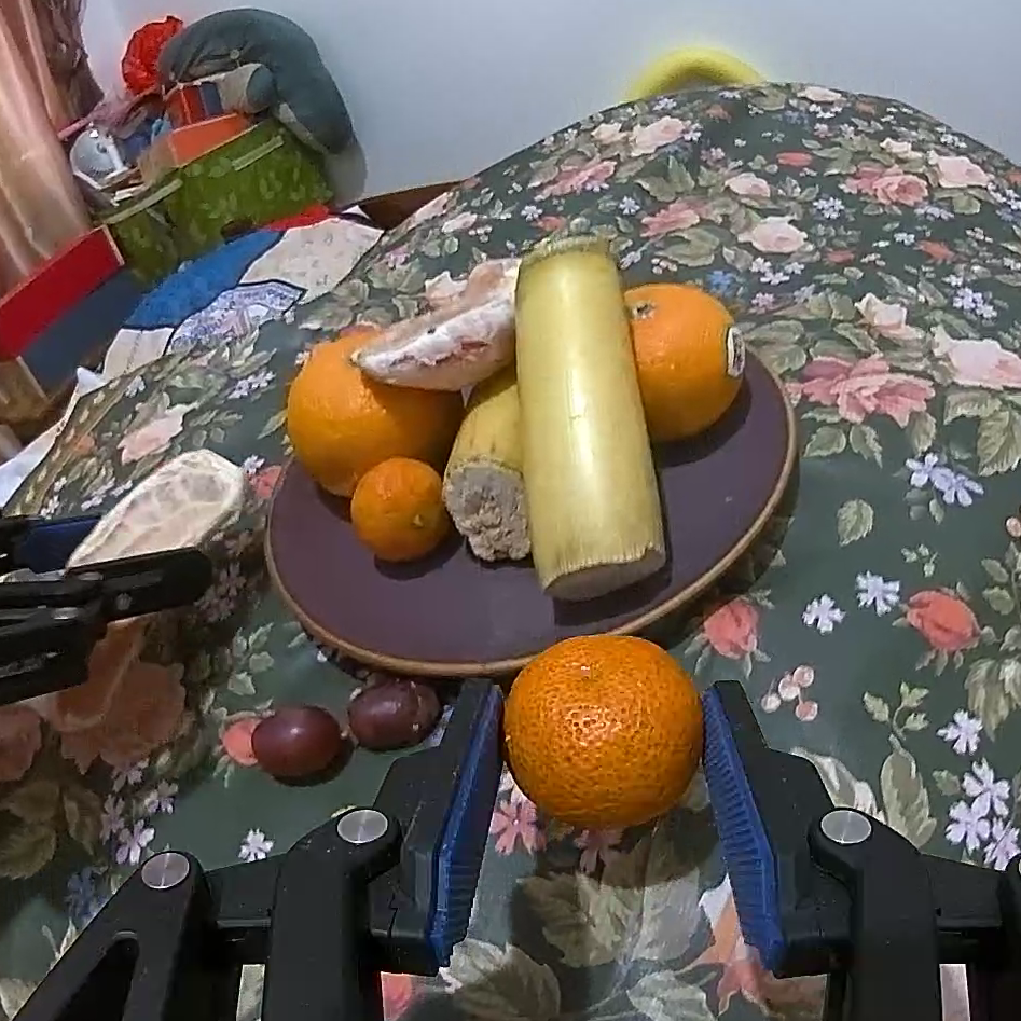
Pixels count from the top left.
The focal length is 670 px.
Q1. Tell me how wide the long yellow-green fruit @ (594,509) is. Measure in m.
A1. 0.034 meters

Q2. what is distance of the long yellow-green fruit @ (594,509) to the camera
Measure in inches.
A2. 6.7 inches

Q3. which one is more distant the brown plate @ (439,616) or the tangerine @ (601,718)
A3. the brown plate

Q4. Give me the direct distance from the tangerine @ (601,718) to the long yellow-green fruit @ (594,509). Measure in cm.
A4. 7.1 centimeters

